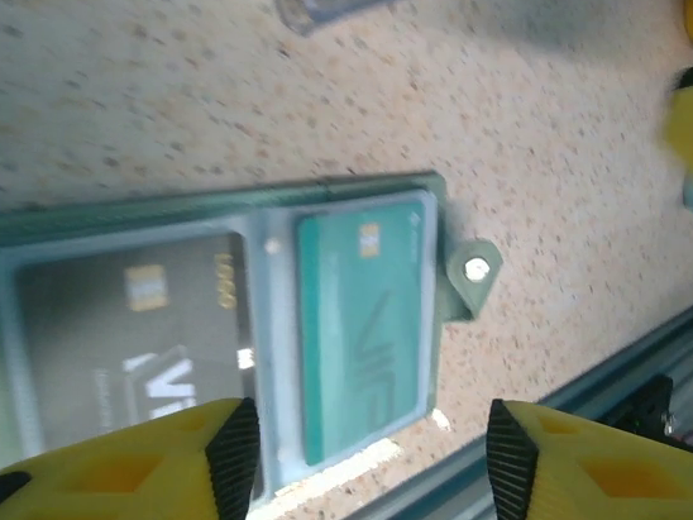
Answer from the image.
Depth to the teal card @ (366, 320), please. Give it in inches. 6.7in
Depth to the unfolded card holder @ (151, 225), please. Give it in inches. 4.9in
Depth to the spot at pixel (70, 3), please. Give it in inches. 4.3in
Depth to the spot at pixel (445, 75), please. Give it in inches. 7.2in
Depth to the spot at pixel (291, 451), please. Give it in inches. 6.5in
